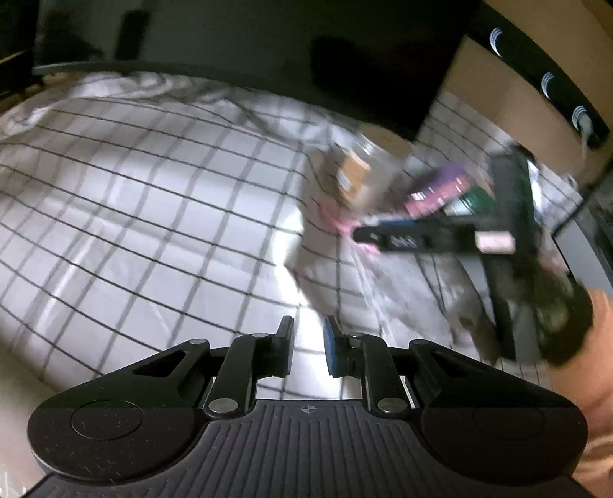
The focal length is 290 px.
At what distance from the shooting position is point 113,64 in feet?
0.992

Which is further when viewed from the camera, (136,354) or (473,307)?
(473,307)

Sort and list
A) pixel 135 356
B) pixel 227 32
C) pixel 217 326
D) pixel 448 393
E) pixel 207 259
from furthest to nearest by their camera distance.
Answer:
pixel 227 32 > pixel 207 259 > pixel 217 326 > pixel 135 356 > pixel 448 393

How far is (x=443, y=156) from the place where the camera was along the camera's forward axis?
473mm

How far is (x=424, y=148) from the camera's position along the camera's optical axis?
1.514ft

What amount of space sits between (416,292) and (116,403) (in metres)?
0.317

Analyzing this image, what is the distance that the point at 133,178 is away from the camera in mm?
258

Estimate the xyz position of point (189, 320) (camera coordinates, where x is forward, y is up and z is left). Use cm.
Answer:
(21.6, -5.4, 9.5)

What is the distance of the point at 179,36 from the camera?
29.1cm

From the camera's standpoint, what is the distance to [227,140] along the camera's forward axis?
12.30 inches

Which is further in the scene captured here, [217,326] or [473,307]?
[473,307]

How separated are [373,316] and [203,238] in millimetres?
183

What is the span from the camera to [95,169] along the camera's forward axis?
0.247m

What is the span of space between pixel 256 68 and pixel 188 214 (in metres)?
0.228

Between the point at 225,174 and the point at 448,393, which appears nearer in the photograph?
the point at 448,393

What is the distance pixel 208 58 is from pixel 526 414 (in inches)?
17.97

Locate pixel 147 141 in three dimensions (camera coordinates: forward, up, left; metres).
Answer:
(0.280, 0.130, 0.185)

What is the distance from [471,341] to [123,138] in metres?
0.481

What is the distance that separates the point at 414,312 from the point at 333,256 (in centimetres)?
11.0

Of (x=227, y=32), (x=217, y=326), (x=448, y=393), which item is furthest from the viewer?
(x=227, y=32)

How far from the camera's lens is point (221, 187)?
279 millimetres

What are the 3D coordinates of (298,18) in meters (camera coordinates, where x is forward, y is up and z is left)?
(0.281, 0.303, 0.011)

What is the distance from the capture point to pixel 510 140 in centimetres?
45.7
